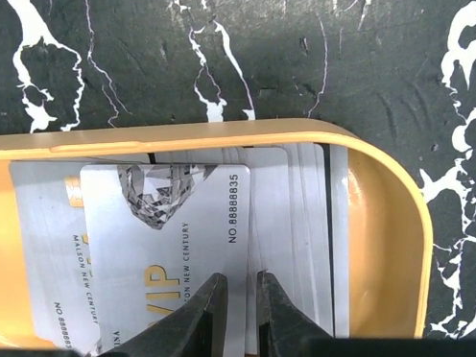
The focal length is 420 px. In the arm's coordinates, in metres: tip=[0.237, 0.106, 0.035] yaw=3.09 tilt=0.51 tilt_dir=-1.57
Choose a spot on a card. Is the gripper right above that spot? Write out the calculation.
Card: pixel (165, 209)
Where the gripper would land: (239, 275)
Gap right in the picture ≈ -0.024 m
Gap up in the picture ≈ 0.027 m
Picture right, in the arm's axes = (cos(yaw), sin(yaw)) = (cos(3.09), sin(3.09)) = (-0.999, 0.052)
Picture up, in the arm's axes = (-sin(yaw), cos(yaw)) = (-0.052, -0.999)
Move = gap right × picture right + gap up × picture up = -0.024 × (-0.999, 0.052) + 0.027 × (-0.052, -0.999) = (0.023, -0.028) m
New position = tip + move = (0.237, 0.106) + (0.023, -0.028) = (0.260, 0.078) m
Length of the move = √(0.023² + (-0.028)²) = 0.036 m
Lined up (within 0.02 m)? 0.036 ≥ 0.02, so no
